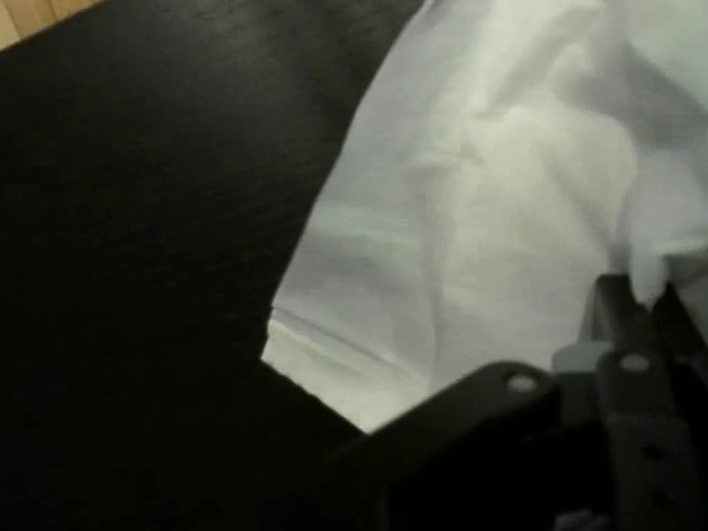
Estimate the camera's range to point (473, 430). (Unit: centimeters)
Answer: Roughly 10.8 centimetres.
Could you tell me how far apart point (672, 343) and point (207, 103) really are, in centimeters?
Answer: Roughly 19.6 centimetres.
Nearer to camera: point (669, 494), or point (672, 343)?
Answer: Point (669, 494).
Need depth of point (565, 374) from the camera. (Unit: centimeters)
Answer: Roughly 13.0 centimetres.
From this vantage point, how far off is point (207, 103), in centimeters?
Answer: Roughly 28.3 centimetres.
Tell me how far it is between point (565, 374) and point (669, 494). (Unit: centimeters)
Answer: Roughly 4.5 centimetres.
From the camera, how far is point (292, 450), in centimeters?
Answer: Roughly 30.1 centimetres.
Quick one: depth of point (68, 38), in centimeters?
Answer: Roughly 29.6 centimetres.
